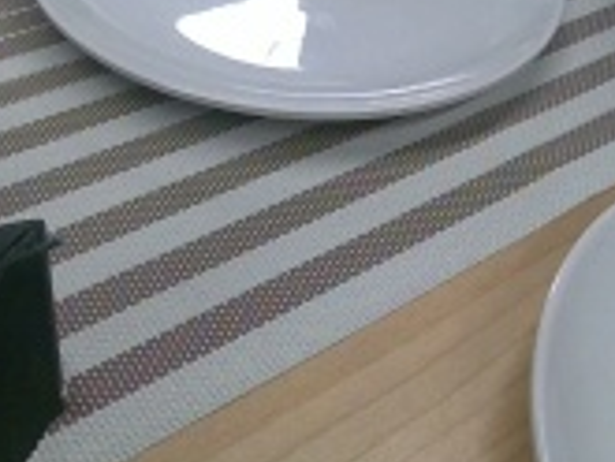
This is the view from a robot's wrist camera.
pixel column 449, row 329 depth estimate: 21.3 centimeters.
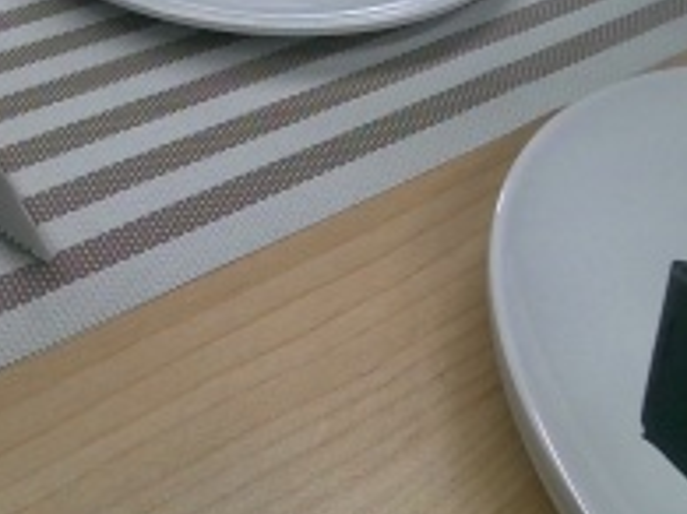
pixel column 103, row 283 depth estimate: 18.6 centimeters.
